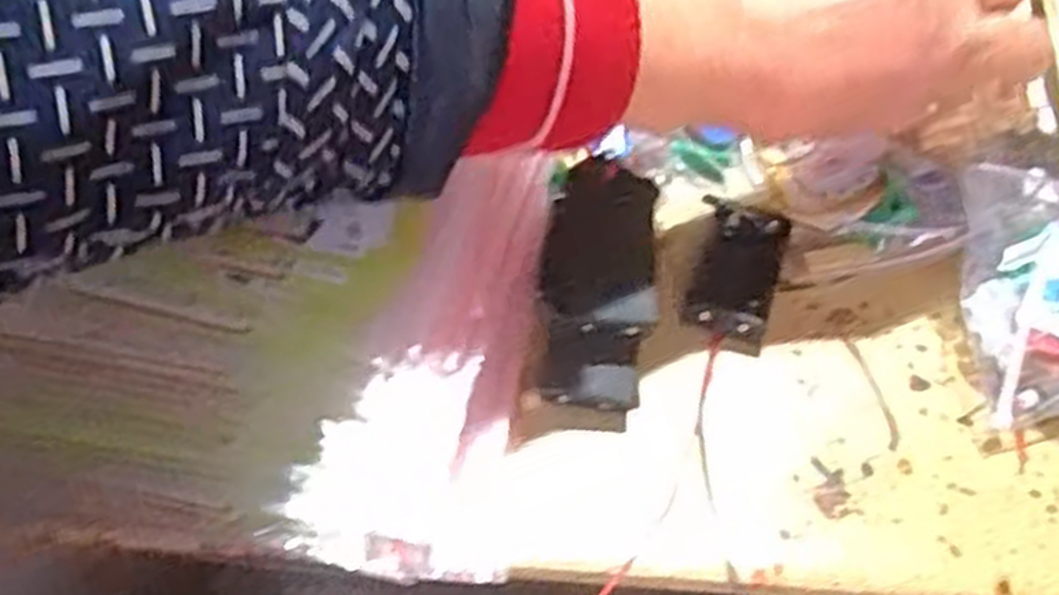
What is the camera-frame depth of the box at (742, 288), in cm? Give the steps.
Edges: (755, 208), (716, 347)
Actual size across the line of sight ≈ 5.7 cm
Size in pixels = √((755 - 716)² + (347 - 208)²) = 144 px
Focal length ≈ 1070 px
Depth = focal length · actual size / size in pixels = 1070 · 5.7 / 144 = 42.4 cm
